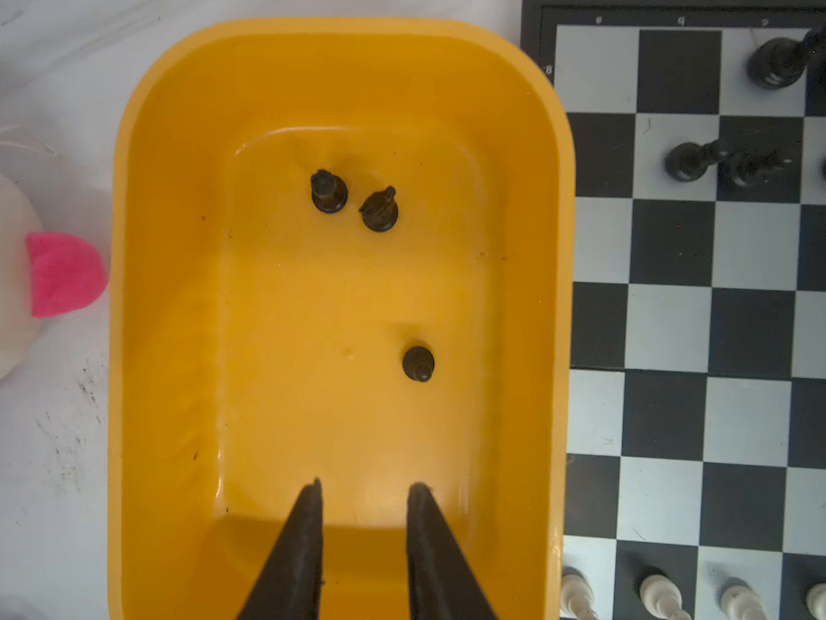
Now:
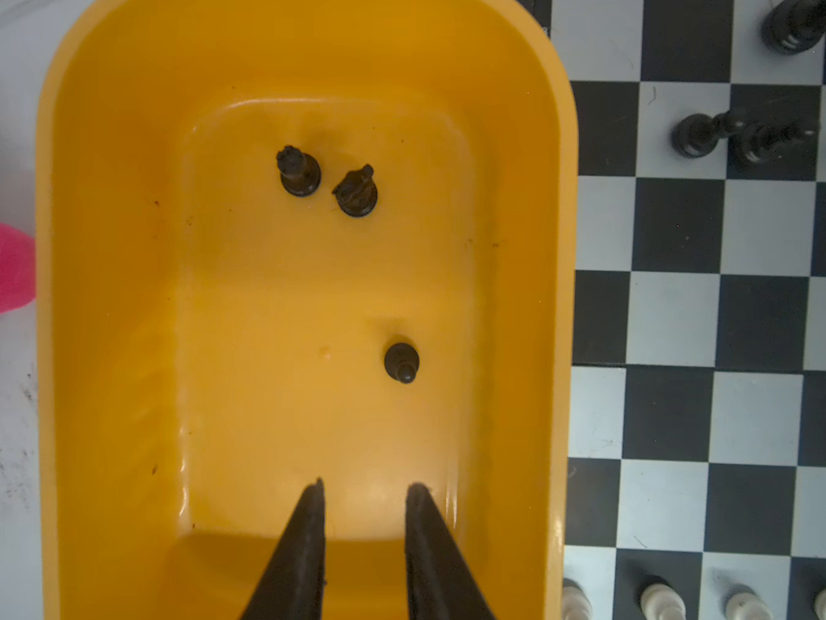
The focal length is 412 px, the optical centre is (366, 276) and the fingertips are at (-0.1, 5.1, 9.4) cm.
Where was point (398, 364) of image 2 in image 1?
[415, 365]
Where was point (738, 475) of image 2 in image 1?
[731, 474]
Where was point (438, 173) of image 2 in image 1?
[453, 193]
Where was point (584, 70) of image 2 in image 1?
[586, 103]
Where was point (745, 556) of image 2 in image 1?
[738, 551]
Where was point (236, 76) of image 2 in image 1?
[275, 109]
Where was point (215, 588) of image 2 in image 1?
[245, 568]
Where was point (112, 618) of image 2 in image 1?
[159, 584]
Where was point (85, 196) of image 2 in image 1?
[149, 213]
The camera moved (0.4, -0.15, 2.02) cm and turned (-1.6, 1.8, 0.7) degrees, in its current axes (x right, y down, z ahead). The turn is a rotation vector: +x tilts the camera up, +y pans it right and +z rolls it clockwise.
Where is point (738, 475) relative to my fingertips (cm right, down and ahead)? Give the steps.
In image 1: (731, 474)
Lens distortion: small
With the camera's turn undone = (731, 474) rotated by (1.6, -1.8, -0.7) degrees = (706, 451)
Disparity in x = 706 - 738 = -32 px
Pixels from centre = 706 - 366 = 340 px
Depth = (focal length · move right - pixels from centre · move ahead) / disparity = (412 · 0.4 - 340 · 2.02) / (-32) = (164.8 - 686.8) / (-32) = -522 / (-32) = 16.3 cm
Right of the camera ≈ 14.8 cm
Down from the camera ≈ 7.4 cm
From the fingertips = (right, down, depth) - fingertips = (14.8, 7.4, 16.3) - (-0.1, 5.1, 9.4) = (14.9, 2.3, 6.9) cm
Would the fingertips close on that exact spot? no
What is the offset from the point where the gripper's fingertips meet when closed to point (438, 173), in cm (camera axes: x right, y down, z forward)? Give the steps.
In image 1: (453, 193)
Lens distortion: small
With the camera's turn undone = (453, 193) rotated by (1.6, -1.8, -0.7) degrees = (439, 181)
Disparity in y = 181 - 173 = 8 px, too small to triangulate
Estimated depth ≈ 18.1 cm
Right of the camera ≈ 3.2 cm
Down from the camera ≈ -4.2 cm
From the fingertips = (right, down, depth) - fingertips = (3.2, -4.2, 18.1) - (-0.1, 5.1, 9.4) = (3.3, -9.3, 8.7) cm
Would the fingertips close on that exact spot? no
